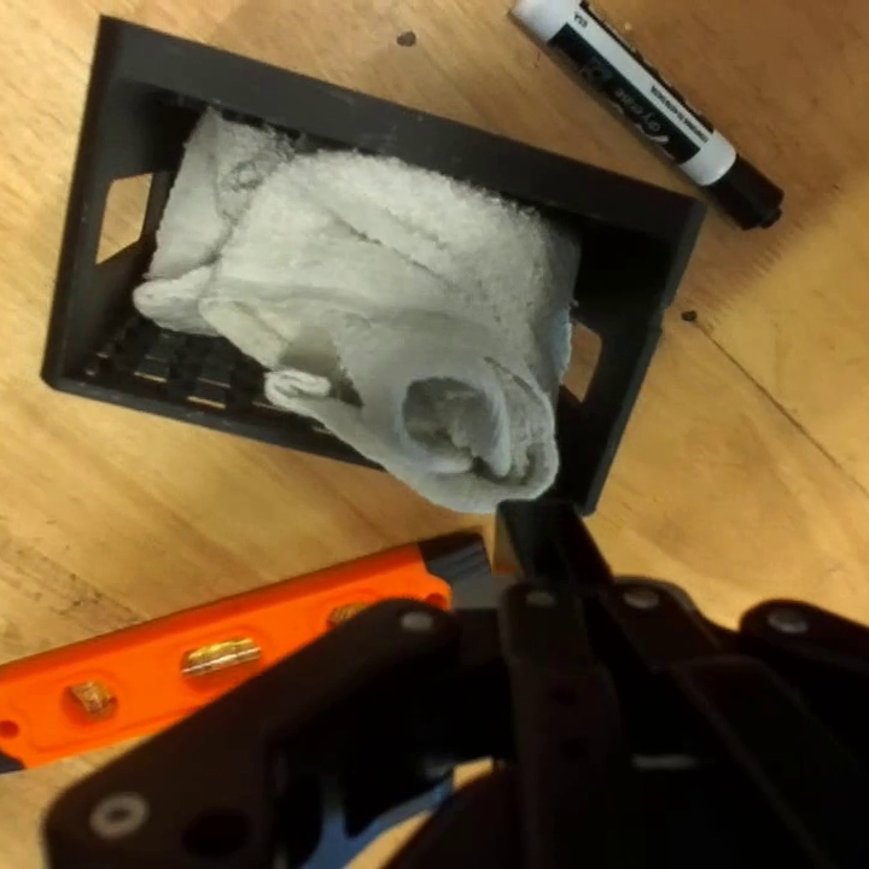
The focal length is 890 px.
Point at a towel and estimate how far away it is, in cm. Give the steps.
Position in the image: (388, 255)
Opposite edges: (328, 432), (419, 168)
Apparent size = √((419 - 328)² + (432 - 168)²) = 279 px
Physical size ≈ 6.1 cm
Distance = focal length × physical size / apparent size = 890 × 6.1 / 279 = 19.5 cm
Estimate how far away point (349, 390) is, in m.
0.199
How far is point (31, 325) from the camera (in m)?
0.322
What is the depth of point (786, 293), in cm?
34.2
